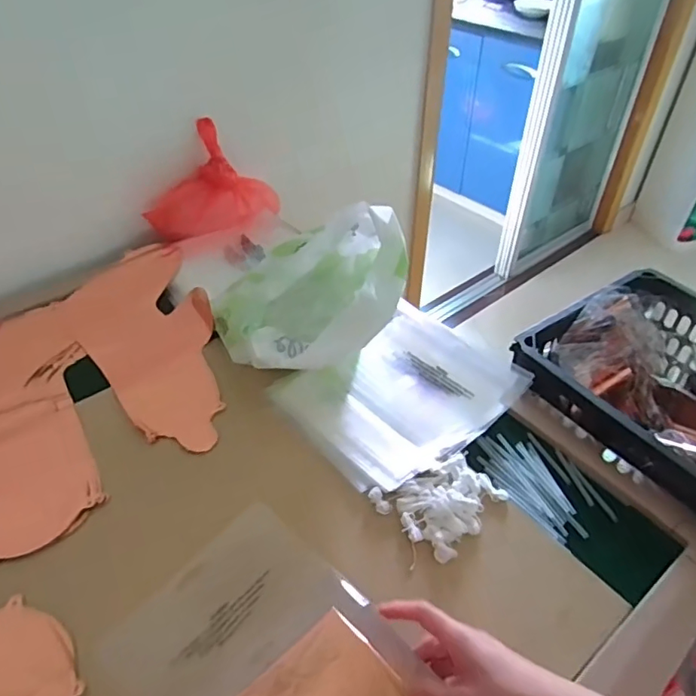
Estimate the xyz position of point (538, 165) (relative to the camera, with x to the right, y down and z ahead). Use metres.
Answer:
(0.705, -0.674, 2.028)

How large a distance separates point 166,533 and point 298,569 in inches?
5.70

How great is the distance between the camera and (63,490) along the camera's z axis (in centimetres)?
60.3

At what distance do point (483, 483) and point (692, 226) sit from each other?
234.4 cm

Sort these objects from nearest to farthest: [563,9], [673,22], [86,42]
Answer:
[86,42], [563,9], [673,22]

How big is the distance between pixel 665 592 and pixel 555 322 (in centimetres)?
36.4

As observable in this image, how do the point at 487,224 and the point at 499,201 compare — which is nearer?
the point at 487,224

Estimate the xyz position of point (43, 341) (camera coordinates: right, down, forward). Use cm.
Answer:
(-43.4, -0.8, 78.6)

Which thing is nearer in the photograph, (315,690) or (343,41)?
(315,690)

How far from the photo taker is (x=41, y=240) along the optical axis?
33.62 inches

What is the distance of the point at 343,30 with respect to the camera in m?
1.151

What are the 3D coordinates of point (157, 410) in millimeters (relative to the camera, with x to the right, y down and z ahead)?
(-240, 79, 689)

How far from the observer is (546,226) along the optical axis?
7.419ft

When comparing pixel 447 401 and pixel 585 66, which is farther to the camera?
pixel 585 66

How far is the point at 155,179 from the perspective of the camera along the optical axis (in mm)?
939

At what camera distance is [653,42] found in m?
2.138

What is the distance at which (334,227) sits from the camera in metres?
0.717

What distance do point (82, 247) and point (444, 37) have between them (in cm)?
90.2

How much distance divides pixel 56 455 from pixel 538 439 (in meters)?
0.580

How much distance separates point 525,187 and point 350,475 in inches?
69.28

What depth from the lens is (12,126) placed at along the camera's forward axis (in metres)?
0.791

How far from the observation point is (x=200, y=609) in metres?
0.503

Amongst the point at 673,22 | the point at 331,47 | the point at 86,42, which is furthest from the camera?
the point at 673,22
